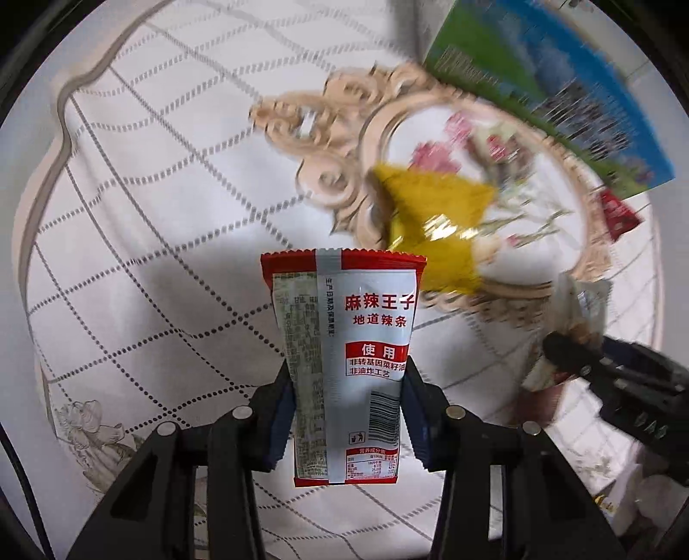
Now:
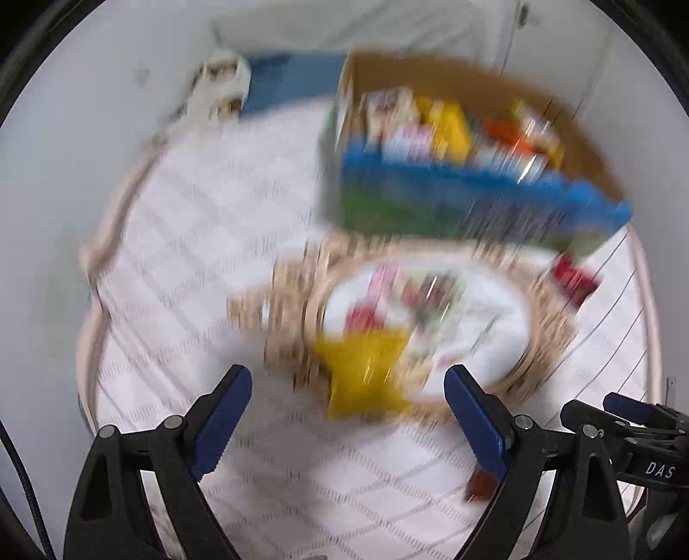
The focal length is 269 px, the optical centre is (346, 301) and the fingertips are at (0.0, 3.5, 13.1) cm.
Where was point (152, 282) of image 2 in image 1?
[143, 91]
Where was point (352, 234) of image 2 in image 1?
[428, 75]
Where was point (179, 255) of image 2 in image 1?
[192, 58]
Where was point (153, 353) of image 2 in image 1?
[120, 180]
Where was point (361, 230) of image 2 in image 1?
[437, 75]
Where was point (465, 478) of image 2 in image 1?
[514, 395]
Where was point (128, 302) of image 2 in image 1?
[102, 118]
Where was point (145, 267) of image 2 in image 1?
[138, 76]
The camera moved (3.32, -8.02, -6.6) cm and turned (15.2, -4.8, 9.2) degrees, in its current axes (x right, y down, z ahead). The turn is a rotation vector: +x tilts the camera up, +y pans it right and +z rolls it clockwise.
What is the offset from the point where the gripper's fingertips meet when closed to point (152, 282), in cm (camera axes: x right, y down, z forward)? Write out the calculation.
Match in image 1: (143, 91)
Lens distortion: too large to triangulate
Estimated depth ≈ 23.0 cm
Right of the camera ≈ -20.6 cm
Down from the camera ≈ -2.0 cm
Offset = (right, down, depth) - fingertips = (-20.6, -2.0, 23.0) - (0.0, 3.5, 13.1) = (-20.6, -5.5, 9.9) cm
If I closed now, would that point be between the fingertips? no
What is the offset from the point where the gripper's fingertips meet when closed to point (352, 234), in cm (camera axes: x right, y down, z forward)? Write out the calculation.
Match in image 1: (428, 75)
Lens distortion: too large to triangulate
Estimated depth ≈ 25.3 cm
Right of the camera = (x - centre x) * depth / focal length = (352 - 346) * 25.3 / 269 = 0.6 cm
Down from the camera = (y - centre y) * depth / focal length = (234 - 301) * 25.3 / 269 = -6.3 cm
Offset = (right, down, depth) - fingertips = (0.6, -6.3, 25.3) - (0.0, 3.5, 13.1) = (0.6, -9.8, 12.2) cm
If I closed now, would that point be between the fingertips? no
